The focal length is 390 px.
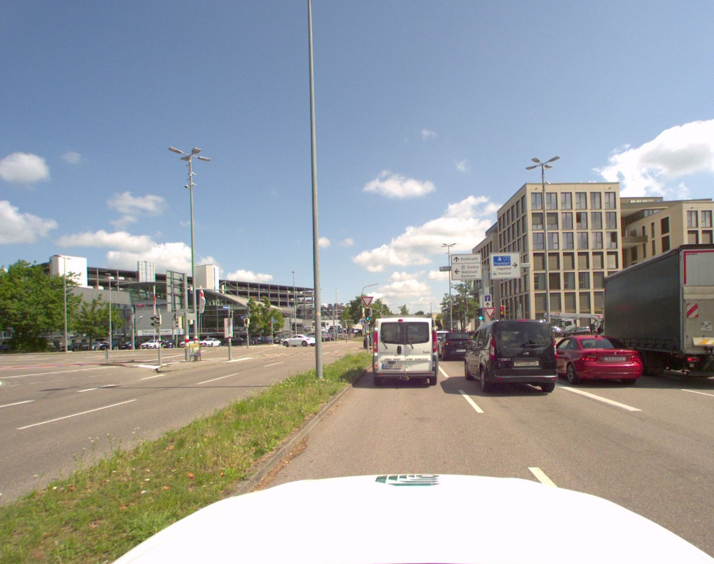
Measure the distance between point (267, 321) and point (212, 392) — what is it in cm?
4652

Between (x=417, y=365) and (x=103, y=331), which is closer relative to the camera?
(x=417, y=365)

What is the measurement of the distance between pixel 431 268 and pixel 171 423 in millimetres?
21414

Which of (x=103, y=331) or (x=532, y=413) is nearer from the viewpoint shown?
(x=532, y=413)

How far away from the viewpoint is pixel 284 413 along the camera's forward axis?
6.29m

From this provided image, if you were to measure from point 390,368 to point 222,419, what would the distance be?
5.00m

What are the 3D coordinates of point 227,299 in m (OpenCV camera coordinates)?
(-23.43, 3.54, 75.77)

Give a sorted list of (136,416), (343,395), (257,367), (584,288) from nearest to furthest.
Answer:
(136,416), (343,395), (257,367), (584,288)

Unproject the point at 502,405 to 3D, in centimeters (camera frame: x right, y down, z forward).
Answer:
(301, 250, 750)

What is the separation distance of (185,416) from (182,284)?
940 inches

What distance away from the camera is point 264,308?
57100 mm

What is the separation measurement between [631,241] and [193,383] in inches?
3432

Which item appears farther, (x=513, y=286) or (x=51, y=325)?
(x=513, y=286)

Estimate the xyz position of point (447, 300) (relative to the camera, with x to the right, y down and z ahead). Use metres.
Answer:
(16.28, 3.34, 67.61)

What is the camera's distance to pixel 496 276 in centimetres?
2583

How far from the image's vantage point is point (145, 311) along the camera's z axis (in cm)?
7626

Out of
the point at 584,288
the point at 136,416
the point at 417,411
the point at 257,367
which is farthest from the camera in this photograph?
the point at 584,288

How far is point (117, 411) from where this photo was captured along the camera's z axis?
8.79 meters

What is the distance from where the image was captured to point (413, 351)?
34.1 feet

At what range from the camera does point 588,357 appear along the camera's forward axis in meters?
9.84

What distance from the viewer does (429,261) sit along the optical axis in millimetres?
26532

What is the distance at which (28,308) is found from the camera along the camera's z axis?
56342 millimetres

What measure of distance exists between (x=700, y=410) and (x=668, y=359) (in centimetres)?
614
